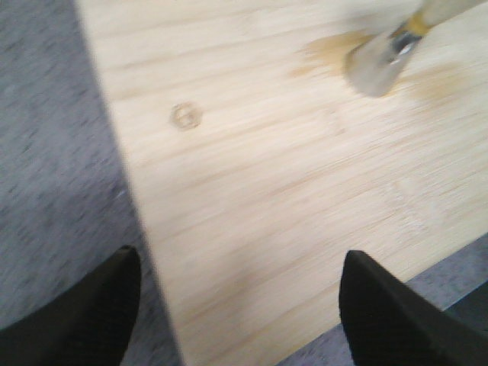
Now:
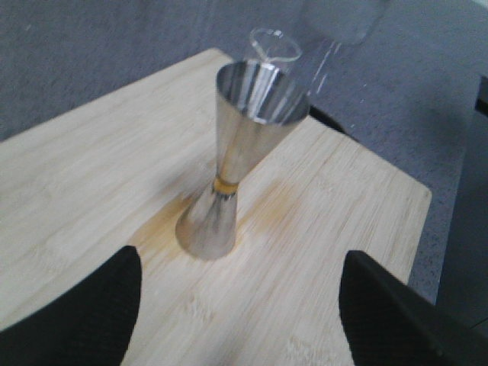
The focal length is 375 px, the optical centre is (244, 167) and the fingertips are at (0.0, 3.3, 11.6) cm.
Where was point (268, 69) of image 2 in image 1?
out of view
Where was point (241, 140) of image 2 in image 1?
out of view
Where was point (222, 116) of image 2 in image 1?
out of view
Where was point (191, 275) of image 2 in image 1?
[341, 95]
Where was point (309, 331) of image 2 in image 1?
[412, 187]
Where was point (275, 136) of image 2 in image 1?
out of view
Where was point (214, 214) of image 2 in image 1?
[382, 59]
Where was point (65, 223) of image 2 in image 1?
[272, 5]
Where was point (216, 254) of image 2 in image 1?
[368, 91]
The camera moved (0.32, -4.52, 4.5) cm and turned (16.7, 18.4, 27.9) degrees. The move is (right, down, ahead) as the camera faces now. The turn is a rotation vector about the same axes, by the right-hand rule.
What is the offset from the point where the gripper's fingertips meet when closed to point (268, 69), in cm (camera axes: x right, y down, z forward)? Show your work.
Match in image 1: out of view, so can't triangulate
Depth by eye ≈ 19.8 cm
Right of the camera = (x − centre x) × depth ÷ focal length = (268 − 244) × 19.8 ÷ 375 = 1.3 cm
Down from the camera = (y − centre y) × depth ÷ focal length = (69 − 167) × 19.8 ÷ 375 = -5.2 cm
From the fingertips = (right, down, depth) − fingertips = (1.3, -5.2, 19.8) − (0.0, 3.3, 11.6) = (1.3, -8.5, 8.2) cm
Between the fingers? no
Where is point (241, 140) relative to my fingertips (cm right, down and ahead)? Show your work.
Match in image 1: out of view, so can't triangulate
Depth by eye ≈ 18.2 cm
Right of the camera = (x − centre x) × depth ÷ focal length = (241 − 244) × 18.2 ÷ 375 = -0.1 cm
Down from the camera = (y − centre y) × depth ÷ focal length = (140 − 167) × 18.2 ÷ 375 = -1.3 cm
From the fingertips = (right, down, depth) − fingertips = (-0.1, -1.3, 18.2) − (0.0, 3.3, 11.6) = (-0.1, -4.6, 6.6) cm
Between the fingers? no
